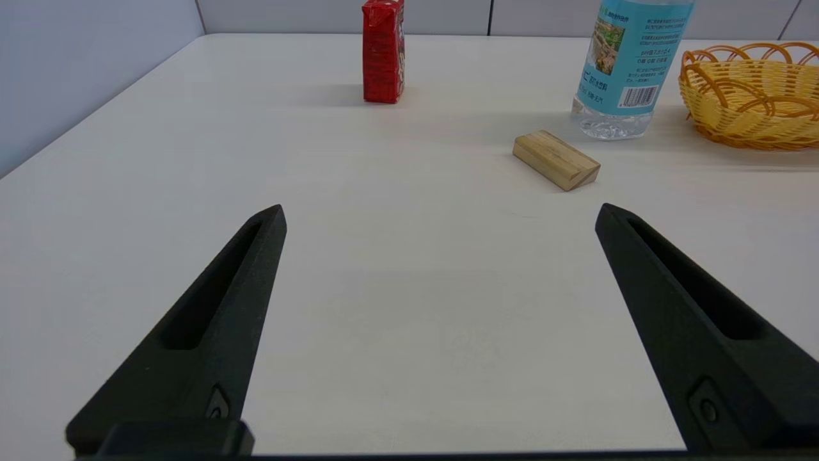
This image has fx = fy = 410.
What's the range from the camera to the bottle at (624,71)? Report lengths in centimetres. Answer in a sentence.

The bottle at (624,71) sits 31.9 cm from the camera.

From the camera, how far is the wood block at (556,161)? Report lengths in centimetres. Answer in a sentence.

The camera is separated from the wood block at (556,161) by 30.2 cm.

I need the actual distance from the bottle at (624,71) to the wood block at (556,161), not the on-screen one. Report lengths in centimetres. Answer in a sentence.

A straight line from the bottle at (624,71) to the wood block at (556,161) would be 9.6 cm long.

